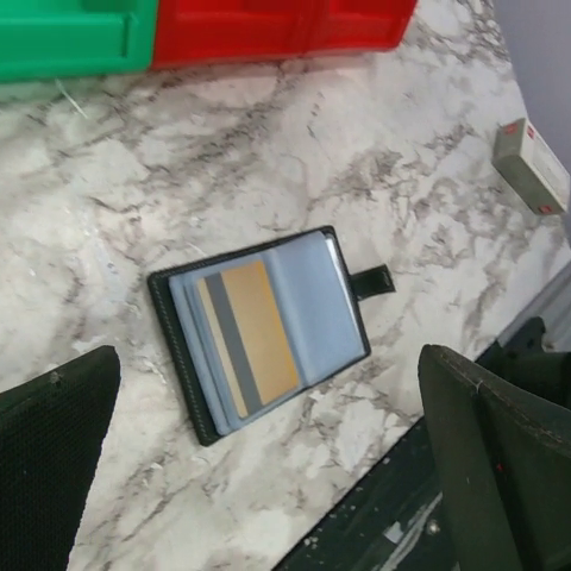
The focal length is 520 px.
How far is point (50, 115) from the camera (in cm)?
26.9
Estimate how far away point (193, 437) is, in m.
0.298
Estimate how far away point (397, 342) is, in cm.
42.7
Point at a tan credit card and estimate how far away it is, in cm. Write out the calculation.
Position in the image: (238, 296)
Edge pixels: (228, 269), (271, 401)
Apparent span = sqrt((271 - 228)^2 + (401 - 269)^2) = 139 px
Actual span: about 8.6 cm
Distance = focal length * actual span / apparent span = 520 * 8.6 / 139 = 32.2 cm
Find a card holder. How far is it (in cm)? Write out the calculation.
Position in the image: (305, 292)
Edge pixels: (257, 245), (304, 389)
Apparent span = sqrt((304 - 257)^2 + (389 - 245)^2) = 151 px
Actual span: about 9.9 cm
Distance = focal length * actual span / apparent span = 520 * 9.9 / 151 = 34.1 cm
